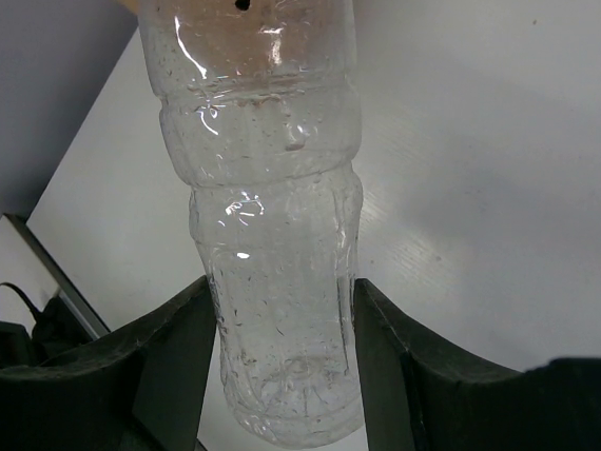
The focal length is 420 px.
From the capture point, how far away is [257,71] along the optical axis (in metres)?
0.133

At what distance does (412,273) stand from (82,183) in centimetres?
49.2

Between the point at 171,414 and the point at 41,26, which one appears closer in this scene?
the point at 171,414

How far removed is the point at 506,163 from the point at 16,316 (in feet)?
2.250

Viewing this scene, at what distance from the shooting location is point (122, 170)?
22.67 inches

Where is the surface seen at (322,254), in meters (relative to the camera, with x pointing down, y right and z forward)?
(0.010, 0.008, 0.148)

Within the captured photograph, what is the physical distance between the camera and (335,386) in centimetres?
15.0

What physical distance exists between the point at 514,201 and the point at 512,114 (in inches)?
3.18

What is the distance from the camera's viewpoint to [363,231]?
41.5 cm

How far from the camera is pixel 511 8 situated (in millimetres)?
388

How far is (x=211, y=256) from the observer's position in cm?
14.3

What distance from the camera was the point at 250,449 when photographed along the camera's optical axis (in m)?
0.428

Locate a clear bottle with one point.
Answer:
[271,173]

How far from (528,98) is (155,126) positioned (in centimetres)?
44.5

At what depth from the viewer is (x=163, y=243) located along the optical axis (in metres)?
0.523

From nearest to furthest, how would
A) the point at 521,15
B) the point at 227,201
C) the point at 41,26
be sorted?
the point at 227,201 < the point at 521,15 < the point at 41,26

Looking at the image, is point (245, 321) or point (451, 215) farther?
point (451, 215)

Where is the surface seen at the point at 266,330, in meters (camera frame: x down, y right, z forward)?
(0.038, -0.012, 0.147)
